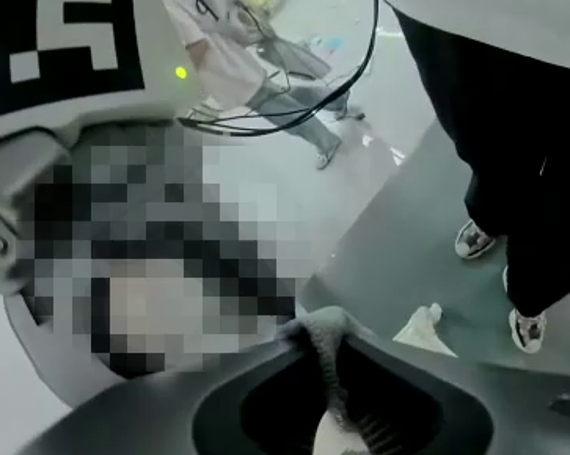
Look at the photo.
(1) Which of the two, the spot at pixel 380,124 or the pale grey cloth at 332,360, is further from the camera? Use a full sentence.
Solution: Checking the spot at pixel 380,124 against the pale grey cloth at 332,360, the farther from the camera turns out to be the spot at pixel 380,124.
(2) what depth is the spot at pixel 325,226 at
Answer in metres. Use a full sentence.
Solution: Along the camera's viewing axis, the spot at pixel 325,226 is 1.80 m out.
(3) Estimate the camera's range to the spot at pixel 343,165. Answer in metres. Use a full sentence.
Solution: The camera is separated from the spot at pixel 343,165 by 1.81 m.
